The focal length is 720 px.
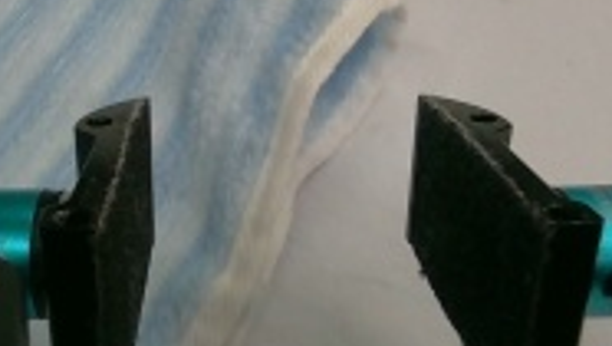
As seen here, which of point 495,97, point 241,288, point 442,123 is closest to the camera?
point 442,123

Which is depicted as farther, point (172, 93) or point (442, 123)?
point (172, 93)

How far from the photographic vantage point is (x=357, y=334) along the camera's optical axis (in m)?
0.135

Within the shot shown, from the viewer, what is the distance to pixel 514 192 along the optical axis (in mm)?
77

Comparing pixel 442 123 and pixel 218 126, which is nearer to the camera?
pixel 442 123

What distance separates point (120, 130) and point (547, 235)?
1.95 inches

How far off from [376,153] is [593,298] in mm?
80

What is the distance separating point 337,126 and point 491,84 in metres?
0.036

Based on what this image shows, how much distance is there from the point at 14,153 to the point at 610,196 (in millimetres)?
120

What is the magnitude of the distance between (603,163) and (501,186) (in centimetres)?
8.4

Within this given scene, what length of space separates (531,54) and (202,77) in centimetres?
7.6

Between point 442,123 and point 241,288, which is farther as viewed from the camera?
point 241,288

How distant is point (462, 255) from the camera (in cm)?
8.8

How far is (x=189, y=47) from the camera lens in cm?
15.1

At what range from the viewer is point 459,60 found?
16.8cm

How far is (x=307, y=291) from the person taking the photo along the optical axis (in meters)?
0.139

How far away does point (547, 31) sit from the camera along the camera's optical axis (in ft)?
0.566

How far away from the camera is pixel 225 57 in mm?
147

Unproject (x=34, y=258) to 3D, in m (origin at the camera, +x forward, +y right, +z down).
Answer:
(0.074, -0.029, 0.009)

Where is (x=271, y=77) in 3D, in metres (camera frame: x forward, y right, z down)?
(0.138, -0.007, -0.018)

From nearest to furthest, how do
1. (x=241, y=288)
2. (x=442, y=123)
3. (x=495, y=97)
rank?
(x=442, y=123) < (x=241, y=288) < (x=495, y=97)

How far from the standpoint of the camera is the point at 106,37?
162 mm

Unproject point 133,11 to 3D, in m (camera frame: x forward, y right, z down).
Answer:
(0.162, -0.040, -0.038)
